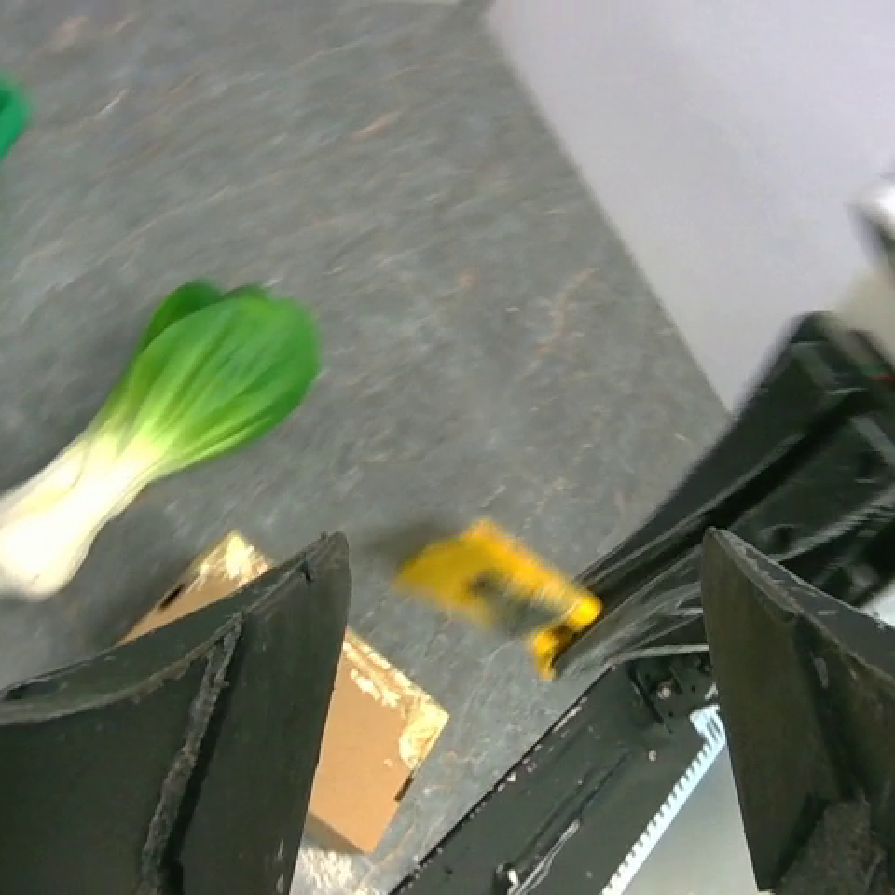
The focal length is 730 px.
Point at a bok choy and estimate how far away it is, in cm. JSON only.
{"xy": [226, 362], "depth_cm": 44.7}
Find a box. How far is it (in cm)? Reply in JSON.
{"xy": [383, 722], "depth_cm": 44.2}
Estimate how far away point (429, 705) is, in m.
0.462
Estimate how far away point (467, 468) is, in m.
0.618
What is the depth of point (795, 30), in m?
0.724
